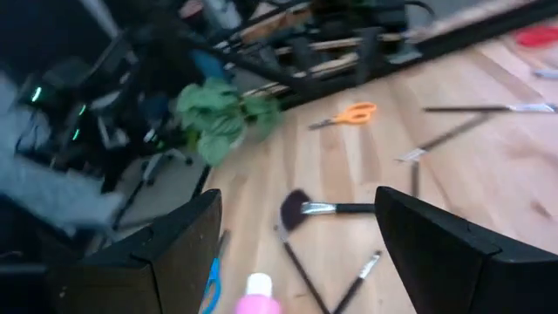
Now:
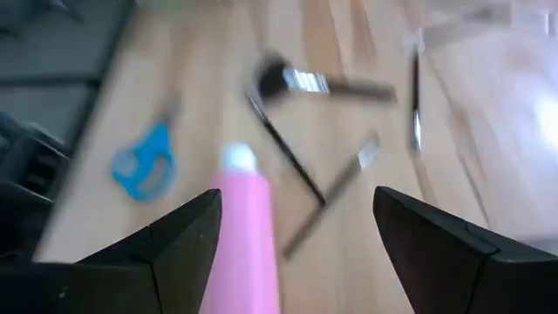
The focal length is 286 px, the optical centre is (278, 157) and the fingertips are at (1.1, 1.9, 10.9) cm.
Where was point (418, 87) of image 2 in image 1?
[416, 195]
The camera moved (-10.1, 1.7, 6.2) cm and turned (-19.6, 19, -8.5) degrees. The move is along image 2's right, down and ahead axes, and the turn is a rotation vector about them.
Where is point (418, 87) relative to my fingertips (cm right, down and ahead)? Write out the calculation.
Same point in image 1: (416, 195)
Lens distortion: small
With the camera's turn undone = (416, 195) rotated by (19.6, -19, 8.5) degrees = (312, 108)
Shift in x = 312 - 418 = -106 px
Pixels from centre = 312 - 278 = 34 px
Depth = (focal length * move right - pixels from centre * move ahead) / shift = (286 * (-10.1) - 34 * 6.2) / (-106) = (-2888.6 - 210.8) / (-106) = -3099.4 / (-106) = 29.2 cm
Right of the camera = (x - centre x) * depth / focal length = (418 - 278) * 29.2 / 286 = 14.3 cm
Down from the camera = (y - centre y) * depth / focal length = (87 - 157) * 29.2 / 286 = -7.1 cm
From the fingertips = (right, down, depth) - fingertips = (14.3, -7.1, 29.2) - (1.1, 1.9, 10.9) = (13.2, -9.0, 18.3) cm
Between the fingers? no
